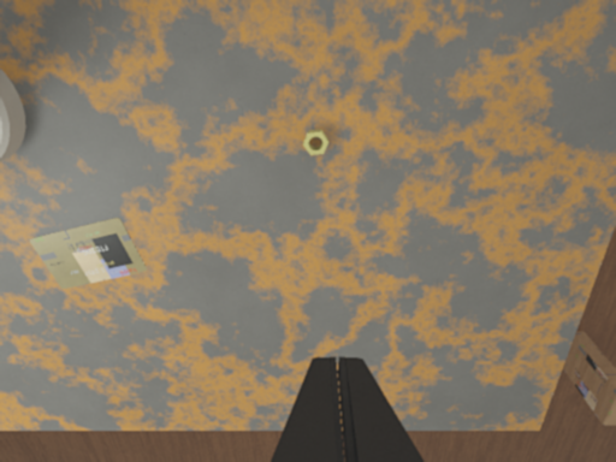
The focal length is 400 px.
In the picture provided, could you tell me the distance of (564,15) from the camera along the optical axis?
251mm

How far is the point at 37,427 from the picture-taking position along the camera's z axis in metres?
0.46

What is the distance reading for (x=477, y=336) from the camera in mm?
377

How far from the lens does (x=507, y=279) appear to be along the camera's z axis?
0.35 m

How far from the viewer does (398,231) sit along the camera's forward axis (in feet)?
1.07

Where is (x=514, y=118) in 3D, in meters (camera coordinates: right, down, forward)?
(0.147, -0.080, 0.282)

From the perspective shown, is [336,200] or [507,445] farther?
[507,445]

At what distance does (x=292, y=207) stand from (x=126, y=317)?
197mm

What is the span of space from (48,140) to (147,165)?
7.4 centimetres

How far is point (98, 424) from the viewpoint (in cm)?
45.1

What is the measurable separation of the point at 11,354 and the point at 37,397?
2.53 inches

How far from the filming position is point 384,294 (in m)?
0.36

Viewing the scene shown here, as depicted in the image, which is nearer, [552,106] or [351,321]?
[552,106]

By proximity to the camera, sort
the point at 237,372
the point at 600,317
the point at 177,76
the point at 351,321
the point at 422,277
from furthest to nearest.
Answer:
the point at 600,317
the point at 237,372
the point at 351,321
the point at 422,277
the point at 177,76

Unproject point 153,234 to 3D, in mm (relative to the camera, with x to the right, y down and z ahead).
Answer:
(-130, 3, 333)

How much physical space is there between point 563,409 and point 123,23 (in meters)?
2.06

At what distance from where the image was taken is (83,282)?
0.36 m
